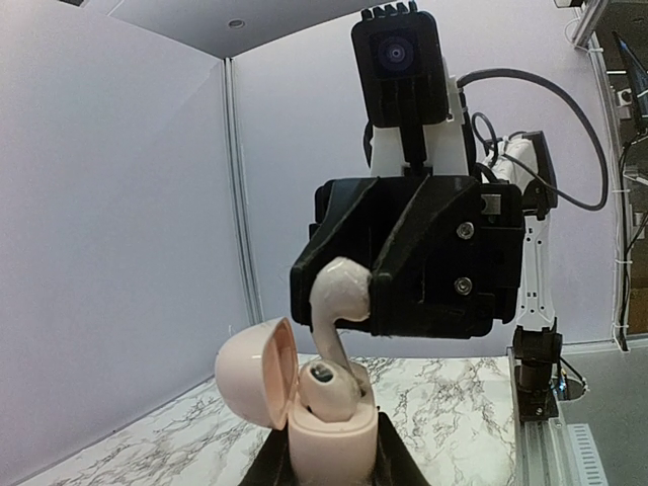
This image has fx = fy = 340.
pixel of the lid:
(255, 368)
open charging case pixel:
(326, 446)
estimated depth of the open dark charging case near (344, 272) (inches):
no open dark charging case visible
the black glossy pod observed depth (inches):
no black glossy pod in this image
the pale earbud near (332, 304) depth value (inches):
3.2
